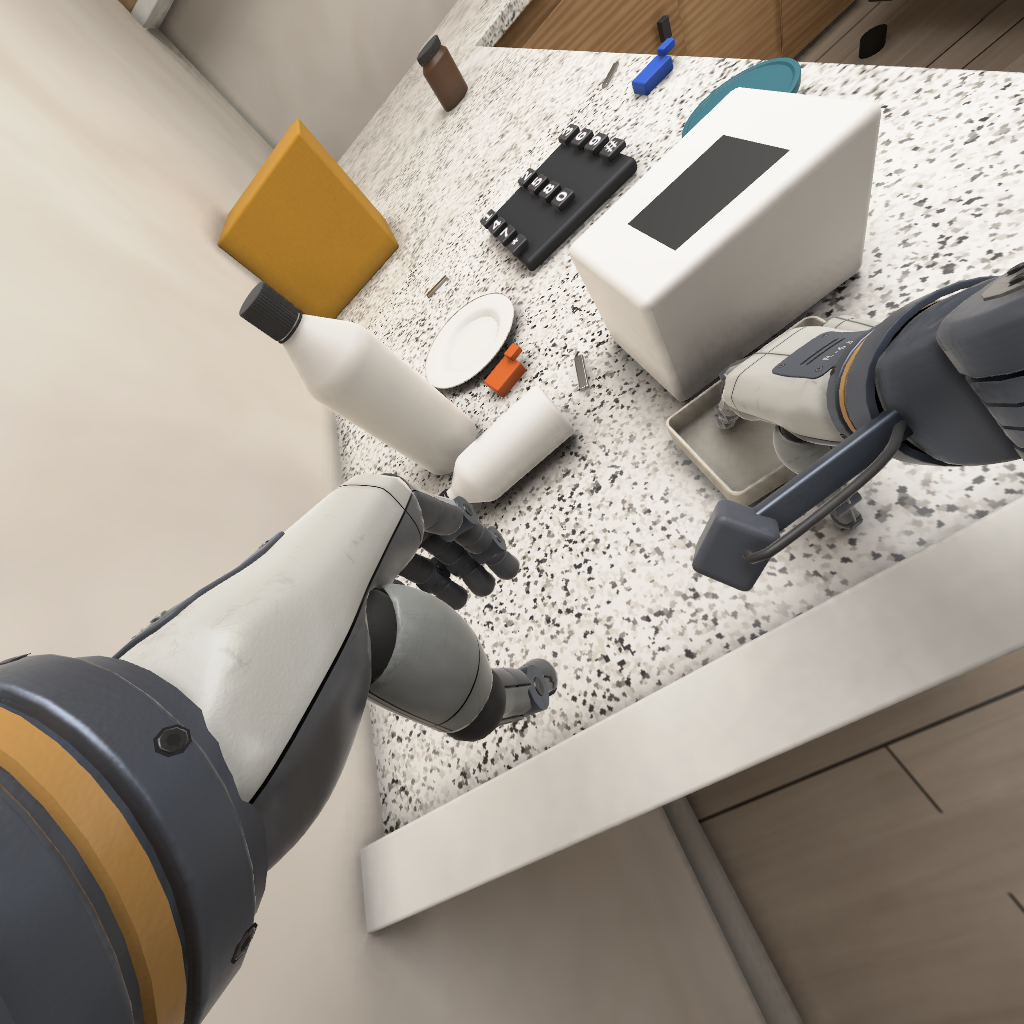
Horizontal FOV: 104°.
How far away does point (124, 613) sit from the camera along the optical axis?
0.341 meters

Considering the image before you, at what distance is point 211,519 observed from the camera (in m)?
0.461

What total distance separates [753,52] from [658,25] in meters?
0.505

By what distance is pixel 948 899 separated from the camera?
0.724m

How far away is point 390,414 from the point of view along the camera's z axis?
0.448 meters

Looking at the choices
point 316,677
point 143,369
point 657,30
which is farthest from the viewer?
point 657,30

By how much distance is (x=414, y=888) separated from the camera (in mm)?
330

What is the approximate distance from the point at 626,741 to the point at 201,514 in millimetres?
498

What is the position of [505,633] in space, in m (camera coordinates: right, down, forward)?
(-0.007, 0.125, 0.408)

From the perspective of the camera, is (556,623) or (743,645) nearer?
(743,645)

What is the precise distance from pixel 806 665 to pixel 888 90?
1.865 feet

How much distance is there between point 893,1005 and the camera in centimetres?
71.5

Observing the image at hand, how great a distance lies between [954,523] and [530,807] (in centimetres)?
35.0

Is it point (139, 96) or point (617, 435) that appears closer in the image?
point (617, 435)

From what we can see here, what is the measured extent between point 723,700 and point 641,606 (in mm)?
96

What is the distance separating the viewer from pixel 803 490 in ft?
0.483

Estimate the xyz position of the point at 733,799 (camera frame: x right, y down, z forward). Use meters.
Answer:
(0.525, 0.681, 0.939)

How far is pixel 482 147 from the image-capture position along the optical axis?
0.941m

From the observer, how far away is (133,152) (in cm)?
84.3

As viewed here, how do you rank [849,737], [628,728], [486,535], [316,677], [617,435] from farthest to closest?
[849,737] > [617,435] > [628,728] > [486,535] > [316,677]

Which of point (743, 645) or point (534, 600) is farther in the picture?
point (534, 600)

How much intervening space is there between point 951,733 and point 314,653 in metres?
1.238

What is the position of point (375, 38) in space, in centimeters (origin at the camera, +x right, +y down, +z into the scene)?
(-63.9, -221.5, 185.3)
